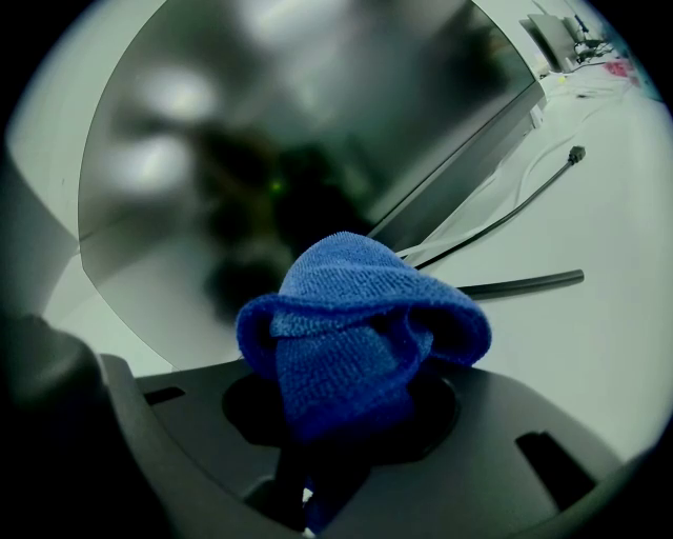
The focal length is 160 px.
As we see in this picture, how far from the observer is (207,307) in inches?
20.22

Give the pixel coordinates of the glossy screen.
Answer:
(293, 137)

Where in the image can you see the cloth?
(358, 326)
